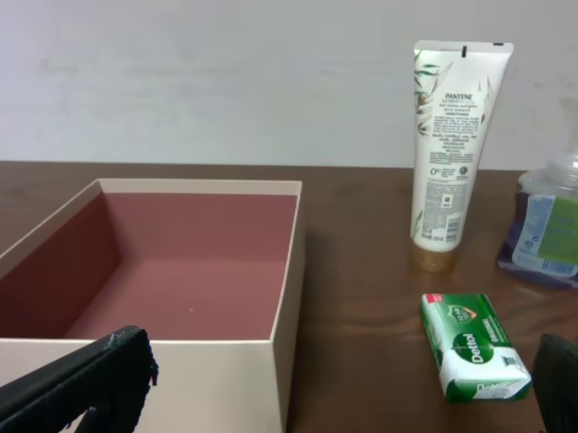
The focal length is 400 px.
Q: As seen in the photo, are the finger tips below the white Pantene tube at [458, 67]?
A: Yes
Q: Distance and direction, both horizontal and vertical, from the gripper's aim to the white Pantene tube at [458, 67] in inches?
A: Right: 3.7 inches, then up: 1.9 inches
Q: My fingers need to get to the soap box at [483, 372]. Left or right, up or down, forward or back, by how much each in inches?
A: Right: 3.8 inches, then down: 5.2 inches, then forward: 4.9 inches
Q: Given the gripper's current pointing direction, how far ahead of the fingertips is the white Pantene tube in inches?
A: 10.4 inches
